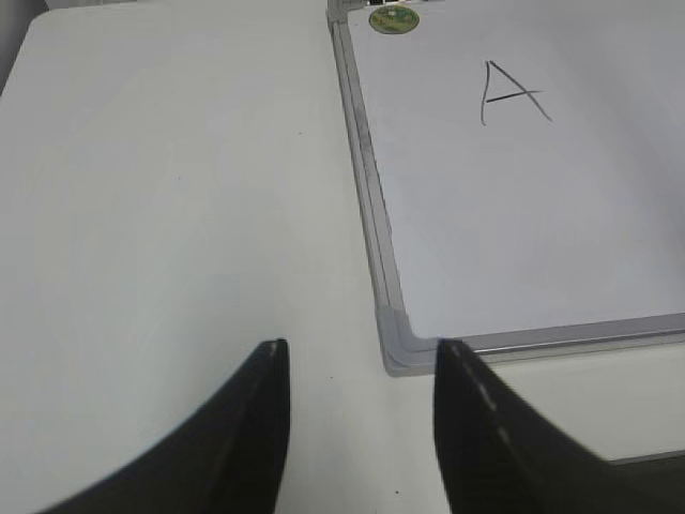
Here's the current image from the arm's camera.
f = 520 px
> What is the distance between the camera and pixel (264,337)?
Around 0.373 metres.
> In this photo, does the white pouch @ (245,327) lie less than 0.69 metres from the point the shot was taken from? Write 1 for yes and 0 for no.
This image doesn't seem to have a white pouch in it.
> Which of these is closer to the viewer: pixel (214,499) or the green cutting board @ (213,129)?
I can't tell, because I don't see any green cutting board.
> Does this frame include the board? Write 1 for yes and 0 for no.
1
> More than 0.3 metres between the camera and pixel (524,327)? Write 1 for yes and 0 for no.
1
